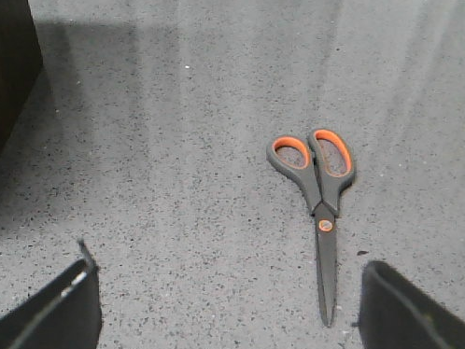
the scissors left/right from fingers: right: 7.4 cm
gripper approach offset of the scissors: 25.2 cm
